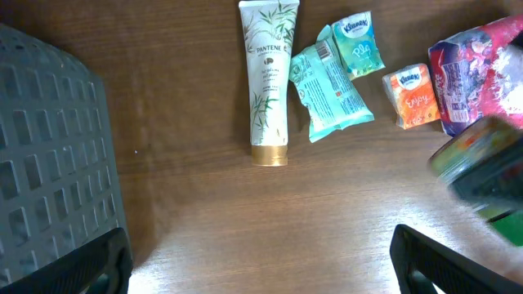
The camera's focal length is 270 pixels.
Operator: Looking at the gripper, is the teal wipes packet at x=331, y=99 off to its left or its right?
[A] left [B] right
Robot: B
Operator: Which of the orange pack at x=407, y=84 and the dark grey basket at x=60, y=197 is closer to the fingertips?
[A] the orange pack [B] the dark grey basket
Robot: B
Operator: the Pantene tube at x=267, y=15 relative to the jaws, all three axes please
[A] 0.7 centimeters right, then 7.4 centimeters up, then 29.7 centimeters forward [B] 0.7 centimeters right, then 7.4 centimeters down, then 29.7 centimeters forward
Robot: A
Operator: How far in front of the tool tip does the teal wipes packet at x=331, y=99 sit along the gripper's pointing direction, ignoring sideways offset?
[A] 15.7 centimeters [B] 25.0 centimeters
Robot: B
